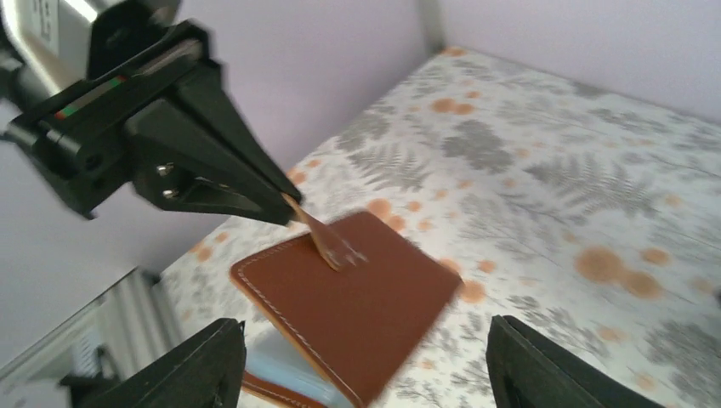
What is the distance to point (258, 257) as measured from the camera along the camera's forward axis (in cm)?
16.0

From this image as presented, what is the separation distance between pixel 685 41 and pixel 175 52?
0.56m

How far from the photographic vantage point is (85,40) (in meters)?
0.13

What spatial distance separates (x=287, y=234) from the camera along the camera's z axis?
0.58 meters

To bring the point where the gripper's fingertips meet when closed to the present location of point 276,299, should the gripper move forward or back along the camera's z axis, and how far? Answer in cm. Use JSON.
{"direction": "forward", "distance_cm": 5.4}

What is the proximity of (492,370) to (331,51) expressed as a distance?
0.64 m

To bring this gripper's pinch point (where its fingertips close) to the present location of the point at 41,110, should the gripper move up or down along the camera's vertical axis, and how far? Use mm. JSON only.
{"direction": "up", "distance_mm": 71}

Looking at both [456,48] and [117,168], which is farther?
[456,48]

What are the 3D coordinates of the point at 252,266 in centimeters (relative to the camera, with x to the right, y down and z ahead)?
(-4.7, 2.5, 15.5)

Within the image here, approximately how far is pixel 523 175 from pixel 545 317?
202 millimetres

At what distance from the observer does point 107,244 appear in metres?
0.59

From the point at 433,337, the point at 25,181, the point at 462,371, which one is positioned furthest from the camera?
the point at 25,181

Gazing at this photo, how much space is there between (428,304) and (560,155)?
0.43m

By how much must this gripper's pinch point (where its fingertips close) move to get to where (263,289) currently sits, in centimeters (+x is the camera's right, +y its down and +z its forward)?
(-4.3, 0.0, 5.4)

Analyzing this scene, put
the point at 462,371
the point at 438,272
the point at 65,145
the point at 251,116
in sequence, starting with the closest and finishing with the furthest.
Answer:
the point at 65,145 → the point at 438,272 → the point at 462,371 → the point at 251,116

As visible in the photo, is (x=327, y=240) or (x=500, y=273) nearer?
(x=327, y=240)

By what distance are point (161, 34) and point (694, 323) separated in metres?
0.49

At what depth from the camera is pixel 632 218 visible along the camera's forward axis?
0.42m

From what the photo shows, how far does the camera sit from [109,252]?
59.6cm

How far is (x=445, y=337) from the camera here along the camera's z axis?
41.1 centimetres

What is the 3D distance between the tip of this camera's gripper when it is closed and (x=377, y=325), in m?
0.06

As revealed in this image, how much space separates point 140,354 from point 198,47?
1.668 ft

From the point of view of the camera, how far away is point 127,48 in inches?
5.94

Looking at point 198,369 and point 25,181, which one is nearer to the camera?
point 198,369

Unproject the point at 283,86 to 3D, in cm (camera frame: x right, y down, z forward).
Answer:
(-13.5, -20.8, 62.6)

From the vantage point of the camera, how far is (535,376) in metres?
0.07

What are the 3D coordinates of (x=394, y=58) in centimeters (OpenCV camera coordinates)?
(6.7, -30.2, 73.8)
